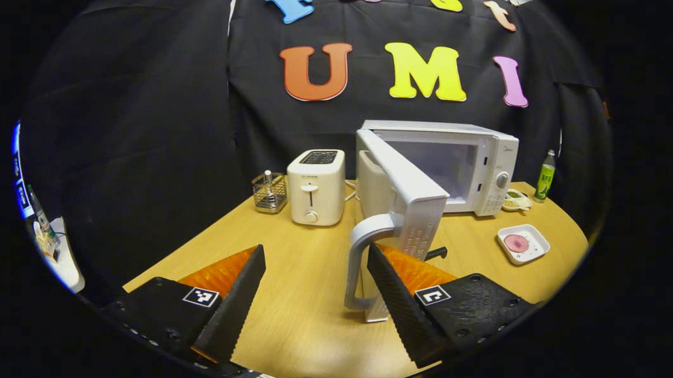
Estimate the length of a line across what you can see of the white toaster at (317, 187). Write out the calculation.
Real span ≈ 11.9 cm
Endpoints: (288, 187), (344, 187)
Span in the image = 344 - 288 = 56 px
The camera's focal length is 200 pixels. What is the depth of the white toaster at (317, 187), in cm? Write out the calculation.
Depth = focal length * real span / span in the image = 200 * 11.9 / 56 = 42.5 cm
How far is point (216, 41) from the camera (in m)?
0.639
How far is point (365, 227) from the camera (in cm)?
14.1
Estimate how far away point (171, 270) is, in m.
0.254
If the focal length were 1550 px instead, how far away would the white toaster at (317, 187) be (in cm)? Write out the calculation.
Depth = focal length * real span / span in the image = 1550 * 11.9 / 56 = 329.4 cm
